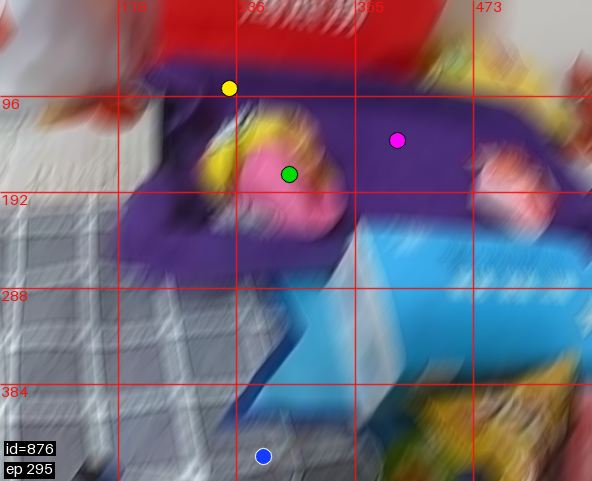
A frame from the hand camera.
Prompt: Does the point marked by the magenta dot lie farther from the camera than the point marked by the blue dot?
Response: Yes

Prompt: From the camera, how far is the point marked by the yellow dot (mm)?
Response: About 423 mm

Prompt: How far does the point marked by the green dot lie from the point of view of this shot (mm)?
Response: About 280 mm

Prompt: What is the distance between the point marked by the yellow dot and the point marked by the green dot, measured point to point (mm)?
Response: About 175 mm

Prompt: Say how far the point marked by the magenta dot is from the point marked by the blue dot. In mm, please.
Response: About 290 mm

